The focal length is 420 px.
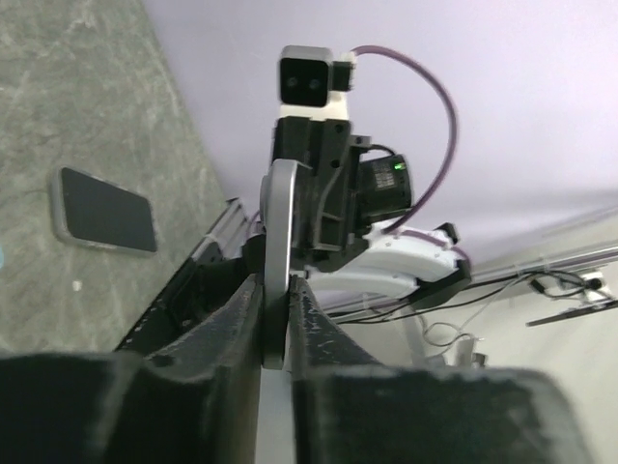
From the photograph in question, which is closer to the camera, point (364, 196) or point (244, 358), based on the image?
point (244, 358)

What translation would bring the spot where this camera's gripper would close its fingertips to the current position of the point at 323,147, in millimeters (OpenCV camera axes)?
(22, -82, 165)

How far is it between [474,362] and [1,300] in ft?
2.186

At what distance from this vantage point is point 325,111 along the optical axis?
34.9cm

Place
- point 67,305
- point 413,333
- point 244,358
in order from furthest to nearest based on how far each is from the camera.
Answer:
point 413,333
point 67,305
point 244,358

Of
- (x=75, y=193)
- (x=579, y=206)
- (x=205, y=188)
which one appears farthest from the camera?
(x=579, y=206)

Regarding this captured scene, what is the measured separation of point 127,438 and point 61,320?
0.376 meters

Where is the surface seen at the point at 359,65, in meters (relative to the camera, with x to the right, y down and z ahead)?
(0.087, -0.288, 0.724)

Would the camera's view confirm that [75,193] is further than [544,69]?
No

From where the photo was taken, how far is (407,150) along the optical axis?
0.782m

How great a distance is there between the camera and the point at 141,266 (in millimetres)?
475

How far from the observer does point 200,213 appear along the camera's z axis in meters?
0.667

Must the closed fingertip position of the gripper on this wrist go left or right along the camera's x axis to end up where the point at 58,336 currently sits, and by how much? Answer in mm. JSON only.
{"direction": "left", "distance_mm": 198}

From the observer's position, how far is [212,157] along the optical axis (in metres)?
0.817

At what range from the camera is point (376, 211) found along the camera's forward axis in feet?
1.349

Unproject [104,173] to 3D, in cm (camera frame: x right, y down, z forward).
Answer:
(-22.8, -6.5, 45.7)

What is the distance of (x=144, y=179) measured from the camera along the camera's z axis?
0.533 m

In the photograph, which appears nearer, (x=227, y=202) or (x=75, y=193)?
(x=75, y=193)

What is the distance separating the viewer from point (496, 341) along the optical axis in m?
1.053

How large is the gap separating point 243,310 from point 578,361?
1239 millimetres

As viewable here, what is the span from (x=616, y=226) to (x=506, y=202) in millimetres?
229

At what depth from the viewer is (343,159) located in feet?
1.023

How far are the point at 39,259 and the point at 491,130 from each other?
0.728 meters

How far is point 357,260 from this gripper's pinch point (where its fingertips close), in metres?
0.374

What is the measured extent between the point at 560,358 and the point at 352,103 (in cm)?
85.1

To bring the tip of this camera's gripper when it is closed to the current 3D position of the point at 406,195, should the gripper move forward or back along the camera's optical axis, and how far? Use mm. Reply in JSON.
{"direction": "forward", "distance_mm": 255}

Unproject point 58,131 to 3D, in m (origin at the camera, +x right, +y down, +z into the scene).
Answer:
(-0.249, -0.099, 0.403)
